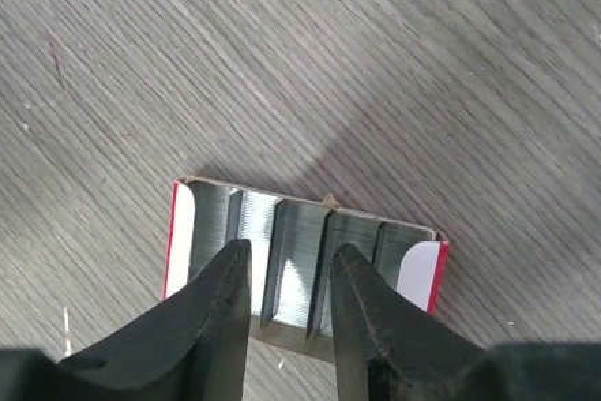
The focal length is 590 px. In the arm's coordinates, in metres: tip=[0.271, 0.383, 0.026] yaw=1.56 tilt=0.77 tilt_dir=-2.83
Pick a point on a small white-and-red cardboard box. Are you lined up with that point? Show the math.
Small white-and-red cardboard box: pixel (296, 229)
Going straight down, the gripper lands at: (295, 247)
Error right in the picture ≈ 0.001 m
Error up in the picture ≈ 0.005 m
Picture right, in the arm's axes = (cos(yaw), sin(yaw)) = (cos(1.56), sin(1.56)) = (0.011, 1.000)
Picture up, in the arm's axes = (-sin(yaw), cos(yaw)) = (-1.000, 0.011)
Move = error right × picture right + error up × picture up = 0.001 × (0.011, 1.000) + 0.005 × (-1.000, 0.011) = (-0.005, 0.001) m
Target = tip + move = (0.271, 0.383) + (-0.005, 0.001) = (0.266, 0.384) m
Distance to move = √((-0.005)² + 0.001²) = 0.005 m
Lined up (within 0.02 m)? 0.005 < 0.02, so yes
